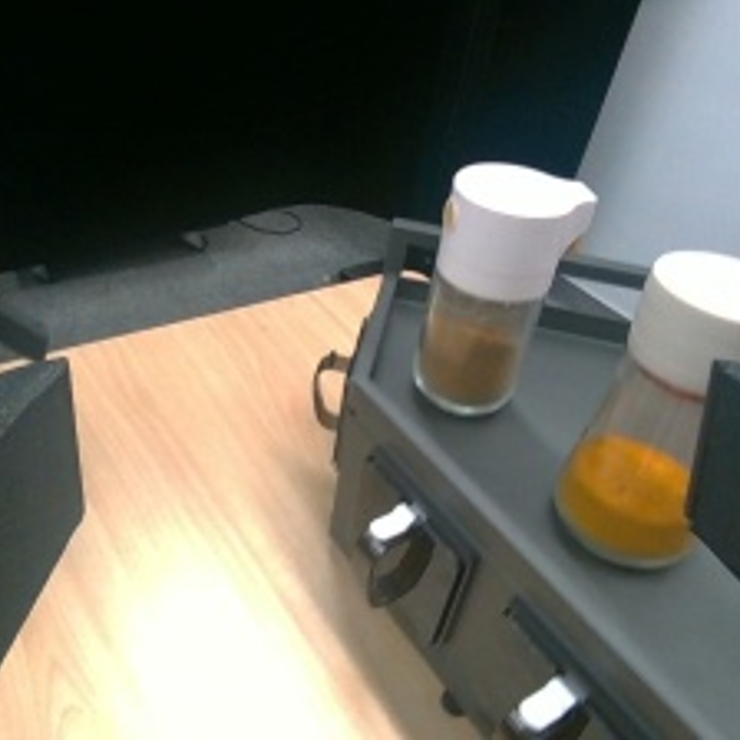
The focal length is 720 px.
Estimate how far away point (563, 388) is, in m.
0.44
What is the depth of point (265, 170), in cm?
179.9
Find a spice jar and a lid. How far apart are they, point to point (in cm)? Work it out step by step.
Spice jar: at (721, 312), depth ≈ 25.7 cm
Lid: at (517, 216), depth ≈ 32.7 cm
Gap in the image plane ≈ 7.2 cm
Depth gap = 32.7 - 25.7 = 7.0 cm
Distance = sqrt(gap in the image plane^2 + depth gap^2) = sqrt(7.2^2 + 7.0^2) = 10.0 cm
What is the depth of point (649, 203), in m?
1.76
